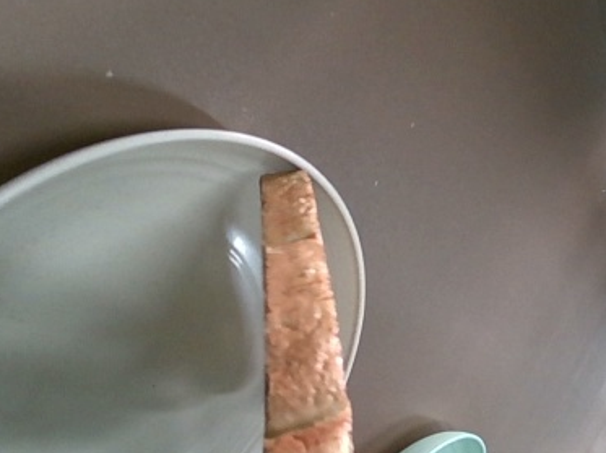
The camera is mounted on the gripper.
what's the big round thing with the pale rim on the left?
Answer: a plate or shallow dish
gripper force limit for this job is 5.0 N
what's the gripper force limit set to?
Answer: The gripper force limit is 5.0 N.
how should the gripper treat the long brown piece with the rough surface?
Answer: grip lightly, it may crumble
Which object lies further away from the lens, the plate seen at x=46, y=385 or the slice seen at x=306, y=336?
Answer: the plate
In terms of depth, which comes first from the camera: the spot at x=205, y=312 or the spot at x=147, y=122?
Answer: the spot at x=147, y=122
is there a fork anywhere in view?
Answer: no, no fork
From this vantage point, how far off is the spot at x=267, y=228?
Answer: 19.6cm
